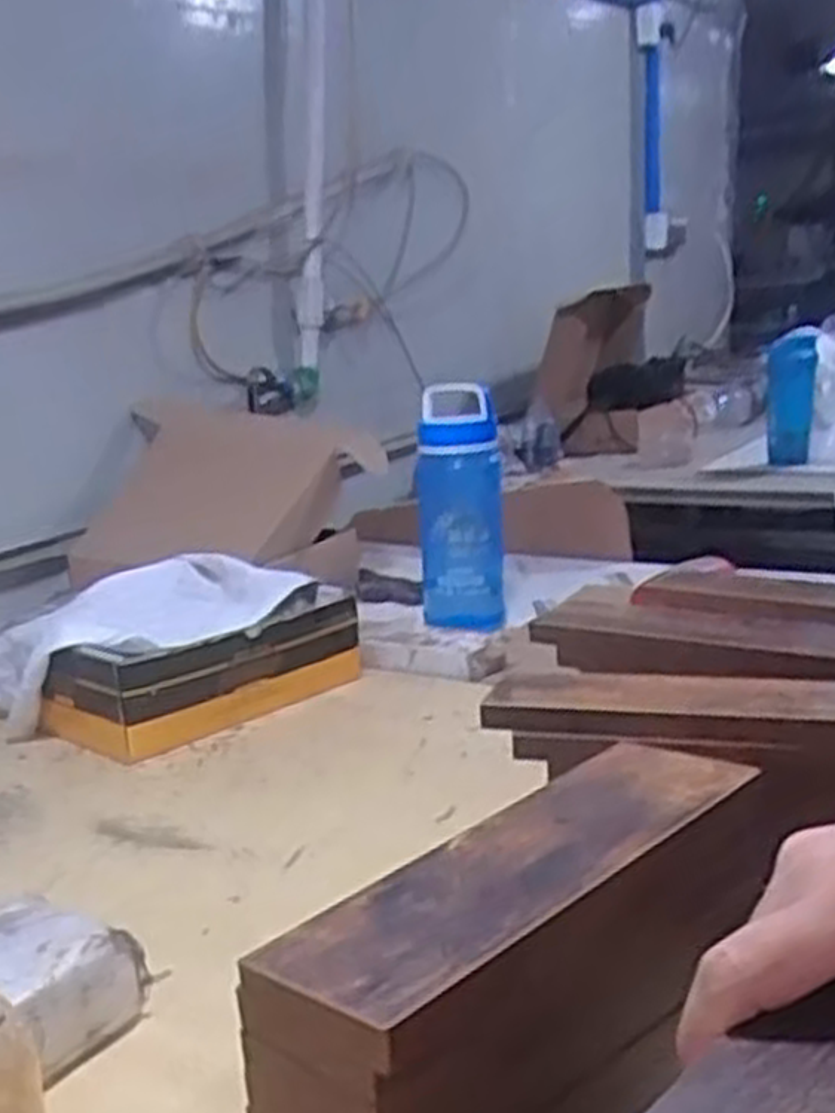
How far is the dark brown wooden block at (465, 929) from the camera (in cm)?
39.5
